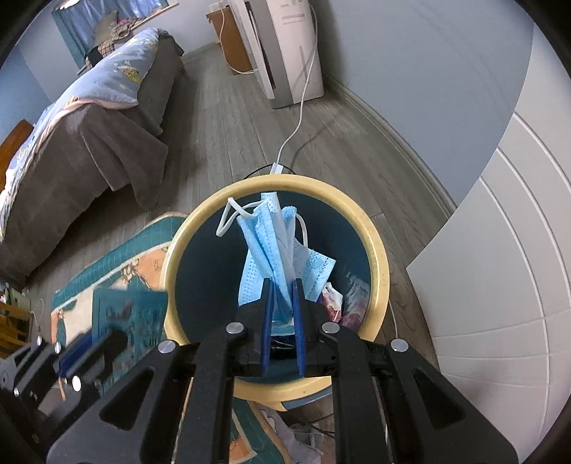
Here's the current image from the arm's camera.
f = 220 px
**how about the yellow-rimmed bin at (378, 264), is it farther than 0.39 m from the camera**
no

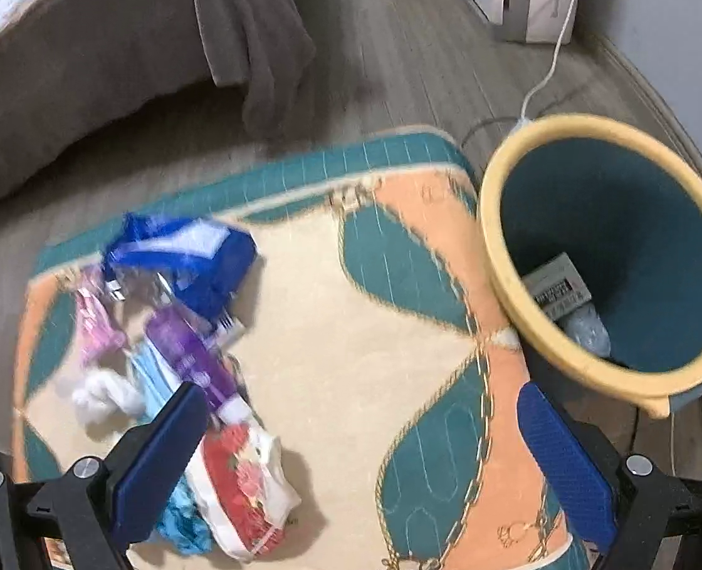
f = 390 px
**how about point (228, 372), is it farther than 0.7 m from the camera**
no

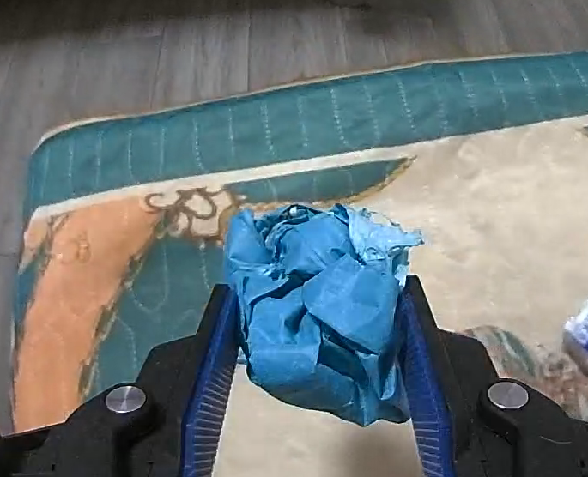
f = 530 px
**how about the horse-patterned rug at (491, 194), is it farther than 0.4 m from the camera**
no

